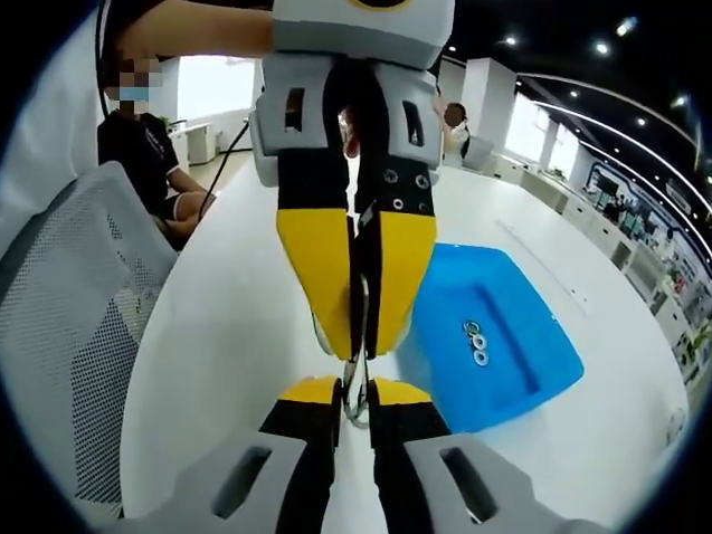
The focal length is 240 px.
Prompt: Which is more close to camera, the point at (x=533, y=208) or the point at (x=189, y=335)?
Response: point at (x=189, y=335)

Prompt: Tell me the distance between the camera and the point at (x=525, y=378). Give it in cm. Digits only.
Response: 15.7

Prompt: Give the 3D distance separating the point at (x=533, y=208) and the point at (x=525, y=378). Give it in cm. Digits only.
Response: 75.1

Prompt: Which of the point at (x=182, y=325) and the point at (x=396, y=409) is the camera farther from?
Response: point at (x=182, y=325)

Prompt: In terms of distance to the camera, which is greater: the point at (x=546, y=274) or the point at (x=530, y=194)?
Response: point at (x=530, y=194)

